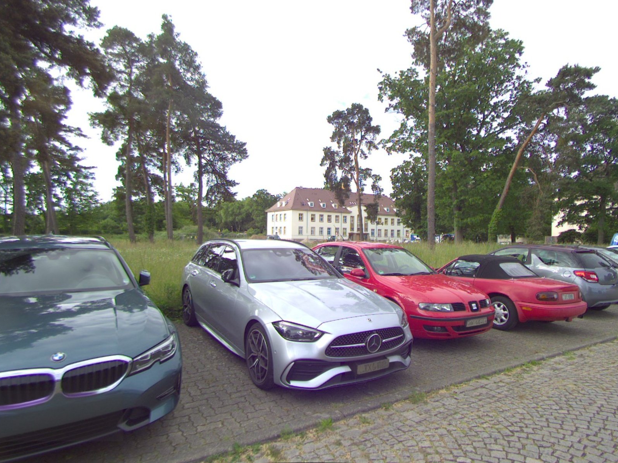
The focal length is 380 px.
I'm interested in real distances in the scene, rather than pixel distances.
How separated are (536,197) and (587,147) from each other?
1517 cm

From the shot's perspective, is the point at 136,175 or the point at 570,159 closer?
the point at 570,159

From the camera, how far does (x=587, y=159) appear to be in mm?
48655

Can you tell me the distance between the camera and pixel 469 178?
5146cm

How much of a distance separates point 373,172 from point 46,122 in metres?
51.8

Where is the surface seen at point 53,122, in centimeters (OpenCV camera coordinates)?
(-672, -275, 1009)

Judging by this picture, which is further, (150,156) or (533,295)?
(150,156)

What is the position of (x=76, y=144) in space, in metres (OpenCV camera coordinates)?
(-28.85, -10.36, 47.51)

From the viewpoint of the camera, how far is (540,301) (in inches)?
245

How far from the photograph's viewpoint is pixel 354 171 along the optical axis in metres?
58.4

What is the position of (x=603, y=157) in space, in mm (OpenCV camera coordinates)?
(37335, -9036, 47943)

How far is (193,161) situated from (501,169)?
1480 inches

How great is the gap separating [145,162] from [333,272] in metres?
53.9

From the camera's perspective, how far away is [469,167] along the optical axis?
166 ft

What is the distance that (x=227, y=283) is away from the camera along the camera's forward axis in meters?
4.89

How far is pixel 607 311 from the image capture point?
8427 mm

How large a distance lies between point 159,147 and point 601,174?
168ft

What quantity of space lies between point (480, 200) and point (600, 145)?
16989mm

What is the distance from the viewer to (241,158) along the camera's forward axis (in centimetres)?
4855

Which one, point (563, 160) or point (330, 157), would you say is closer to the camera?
point (563, 160)

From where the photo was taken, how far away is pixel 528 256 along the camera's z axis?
29.1 feet

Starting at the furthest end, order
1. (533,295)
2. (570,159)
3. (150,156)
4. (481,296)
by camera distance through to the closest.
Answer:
1. (150,156)
2. (570,159)
3. (533,295)
4. (481,296)

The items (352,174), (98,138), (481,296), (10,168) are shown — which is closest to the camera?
(481,296)
